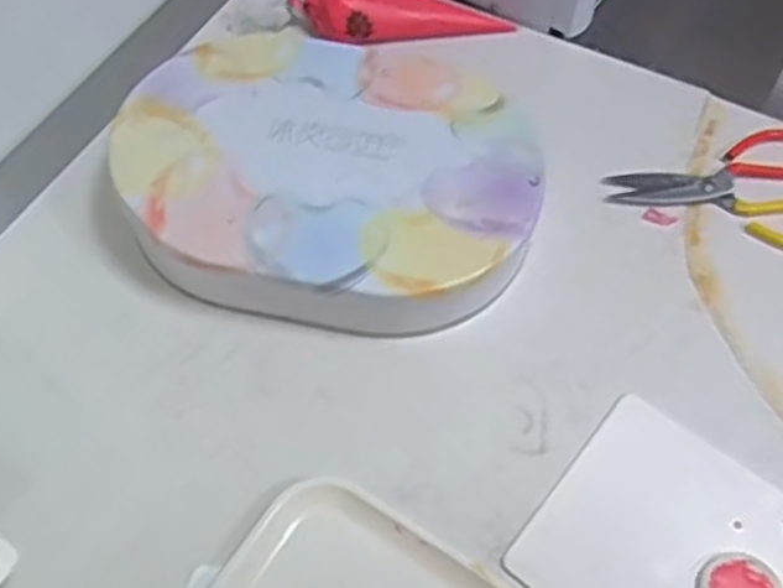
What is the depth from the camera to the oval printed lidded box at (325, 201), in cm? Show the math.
Edges: (109, 131), (539, 216)
Physical span across the view ~ 36.8 cm
Span in pixels = sqrt((539 - 109)**2 + (216 - 131)**2) = 438 px
Focal length ~ 890 px
Depth = focal length * physical span / span in pixels = 890 * 36.8 / 438 = 74.8 cm
